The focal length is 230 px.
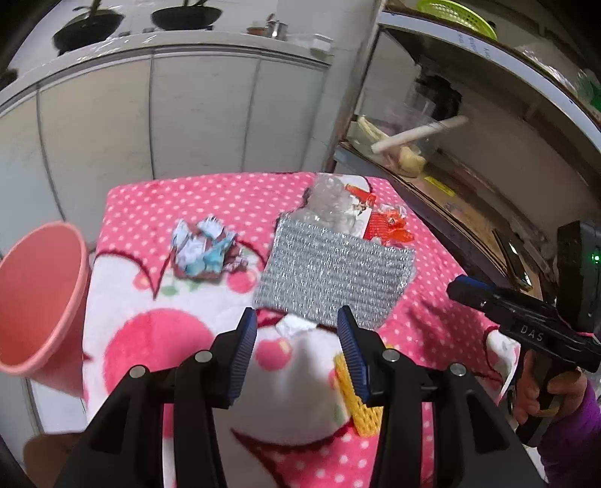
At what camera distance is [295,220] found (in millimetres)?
208

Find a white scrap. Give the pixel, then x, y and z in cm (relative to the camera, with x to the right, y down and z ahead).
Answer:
(295, 324), at (-0.3, 6.0, 19.1)

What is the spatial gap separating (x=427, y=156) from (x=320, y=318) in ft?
1.616

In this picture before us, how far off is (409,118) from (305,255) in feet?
1.535

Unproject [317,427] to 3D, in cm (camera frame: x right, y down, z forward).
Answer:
(1.4, 13.1, 13.9)

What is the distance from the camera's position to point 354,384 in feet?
0.258

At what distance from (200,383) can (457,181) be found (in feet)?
2.762

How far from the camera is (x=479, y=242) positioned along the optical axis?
1.169ft

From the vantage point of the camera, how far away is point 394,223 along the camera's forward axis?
30.3 centimetres

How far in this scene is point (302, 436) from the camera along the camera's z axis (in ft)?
0.434

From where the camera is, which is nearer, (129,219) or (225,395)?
(225,395)

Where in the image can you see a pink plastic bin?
(37, 304)

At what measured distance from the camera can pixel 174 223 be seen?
0.250m

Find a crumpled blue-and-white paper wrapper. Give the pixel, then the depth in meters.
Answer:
(204, 249), 0.188 meters

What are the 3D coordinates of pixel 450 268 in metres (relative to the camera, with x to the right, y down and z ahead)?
(0.242, 0.023, 0.313)

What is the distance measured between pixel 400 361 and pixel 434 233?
1.507 ft

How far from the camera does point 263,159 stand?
1.006 metres

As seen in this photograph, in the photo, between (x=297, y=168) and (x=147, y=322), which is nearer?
(x=147, y=322)

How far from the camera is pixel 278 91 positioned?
0.779 meters

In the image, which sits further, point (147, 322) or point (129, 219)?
point (129, 219)
